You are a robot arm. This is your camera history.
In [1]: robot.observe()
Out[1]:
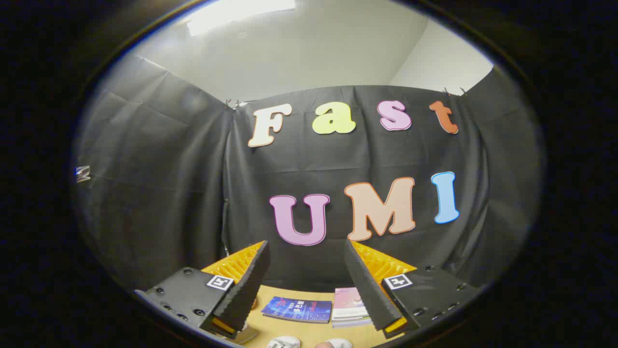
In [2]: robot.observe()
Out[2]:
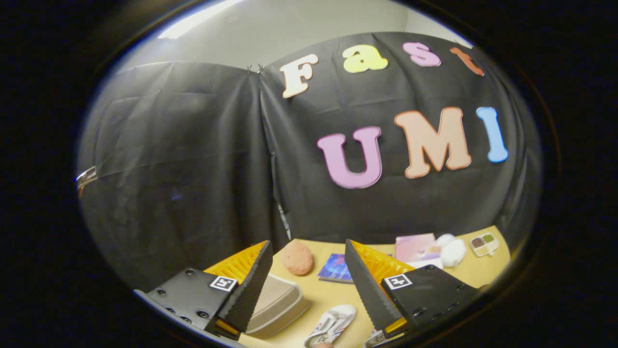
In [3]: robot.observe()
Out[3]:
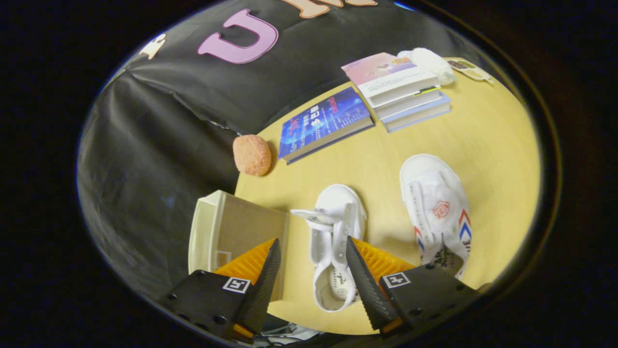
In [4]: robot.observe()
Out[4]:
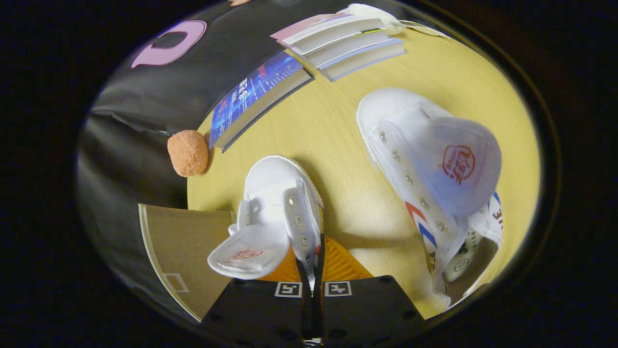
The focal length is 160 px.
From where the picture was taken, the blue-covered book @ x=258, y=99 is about 22.0 centimetres away.
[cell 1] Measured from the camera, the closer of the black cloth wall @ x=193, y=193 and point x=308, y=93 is the black cloth wall @ x=193, y=193.
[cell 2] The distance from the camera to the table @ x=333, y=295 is 37.0 centimetres.
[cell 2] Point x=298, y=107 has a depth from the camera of 74.6 centimetres.
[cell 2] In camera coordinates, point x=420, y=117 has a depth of 48.7 centimetres.
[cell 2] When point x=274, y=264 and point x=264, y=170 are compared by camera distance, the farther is point x=264, y=170.
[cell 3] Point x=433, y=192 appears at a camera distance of 14.8 centimetres.
